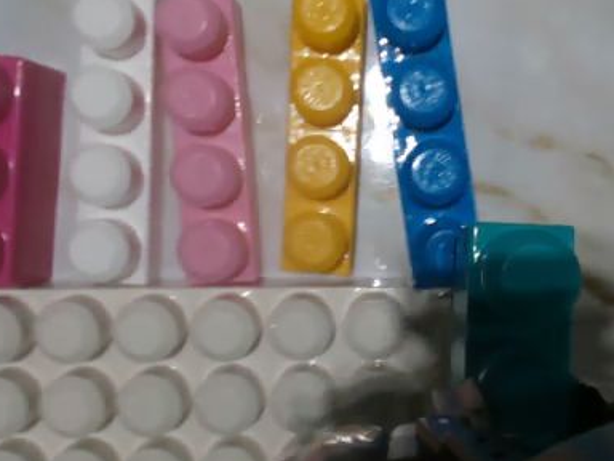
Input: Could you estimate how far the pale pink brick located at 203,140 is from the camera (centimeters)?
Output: Roughly 32 centimeters.
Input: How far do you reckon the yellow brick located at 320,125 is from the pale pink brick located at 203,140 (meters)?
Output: Just about 0.05 meters.
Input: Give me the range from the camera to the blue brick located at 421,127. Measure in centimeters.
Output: Close to 29 centimeters.
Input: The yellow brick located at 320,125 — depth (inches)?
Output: I'd say 12 inches.
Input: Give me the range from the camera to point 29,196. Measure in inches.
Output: Around 13 inches.
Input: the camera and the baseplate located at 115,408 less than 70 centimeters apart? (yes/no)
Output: yes
